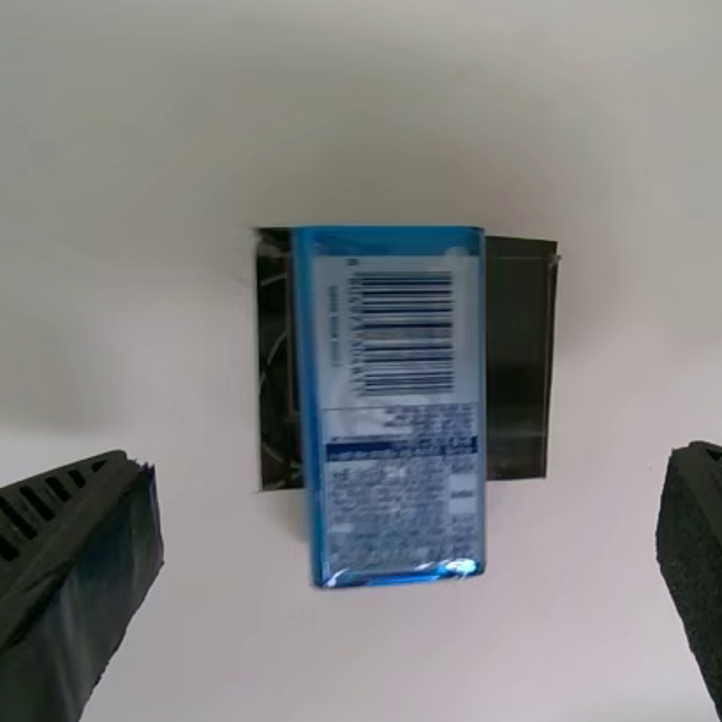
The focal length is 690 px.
Prompt: The blue box at column 398, row 427 width?
Response: 0.039 m

Prompt: Along whichever side is longest, how long is the blue box at column 398, row 427?
Response: 0.075 m

Prompt: between the dark square at column 522, row 365 and the blue box at column 398, row 427 which is further from camera
Response: The dark square

